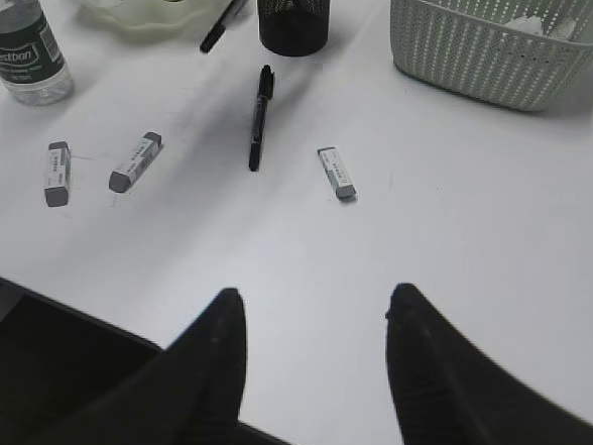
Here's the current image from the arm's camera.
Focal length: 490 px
Question: The pen holder at x=294, y=24 sideways from the fingers: how far?
Answer: Around 1.6 centimetres to the left.

Question: distance from camera to the pen holder at x=294, y=24?
Answer: Close to 48.6 centimetres.

Question: Left/right offset of the basket at x=456, y=44 with respect to the end effector?
Answer: It's 12.8 centimetres to the right.

Question: Along the gripper's forward direction, how far do the fingertips have left to the basket at x=456, y=44?
Answer: 36.6 centimetres ahead.

